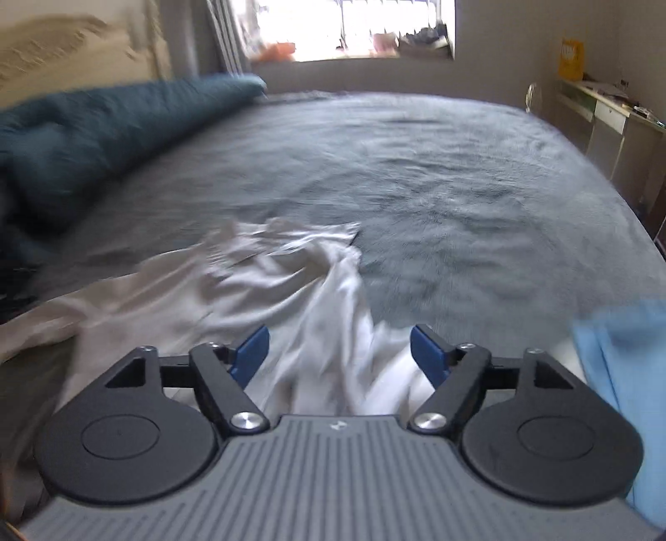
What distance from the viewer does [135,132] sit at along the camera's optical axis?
81.5 centimetres

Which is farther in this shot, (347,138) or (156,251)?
(347,138)

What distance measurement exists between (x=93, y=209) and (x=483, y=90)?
211.1 cm

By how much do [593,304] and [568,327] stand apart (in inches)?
3.09

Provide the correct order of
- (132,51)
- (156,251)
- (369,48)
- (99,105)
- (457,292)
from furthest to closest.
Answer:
1. (369,48)
2. (132,51)
3. (99,105)
4. (156,251)
5. (457,292)

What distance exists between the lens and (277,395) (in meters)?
0.298

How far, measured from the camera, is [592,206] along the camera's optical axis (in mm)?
539

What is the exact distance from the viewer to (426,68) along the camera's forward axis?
1.661 m

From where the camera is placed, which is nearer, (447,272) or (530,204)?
(447,272)

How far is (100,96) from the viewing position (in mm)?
773

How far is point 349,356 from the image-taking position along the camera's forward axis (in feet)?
1.065

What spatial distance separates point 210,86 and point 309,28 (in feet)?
5.594

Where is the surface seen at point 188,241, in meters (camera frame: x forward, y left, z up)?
(0.552, 0.286, 0.029)

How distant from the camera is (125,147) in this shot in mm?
799

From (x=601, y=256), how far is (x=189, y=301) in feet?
2.337

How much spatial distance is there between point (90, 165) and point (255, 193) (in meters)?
0.579

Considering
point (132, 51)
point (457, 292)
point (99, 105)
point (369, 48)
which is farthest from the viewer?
point (369, 48)

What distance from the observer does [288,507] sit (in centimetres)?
3.6

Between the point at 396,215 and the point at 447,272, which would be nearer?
the point at 447,272

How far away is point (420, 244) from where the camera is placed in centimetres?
48.9

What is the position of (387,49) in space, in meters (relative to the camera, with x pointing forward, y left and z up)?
(1.899, -0.364, 1.521)

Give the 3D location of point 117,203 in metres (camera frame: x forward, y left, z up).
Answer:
(0.728, 0.635, 0.156)

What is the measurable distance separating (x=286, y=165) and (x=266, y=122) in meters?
0.438
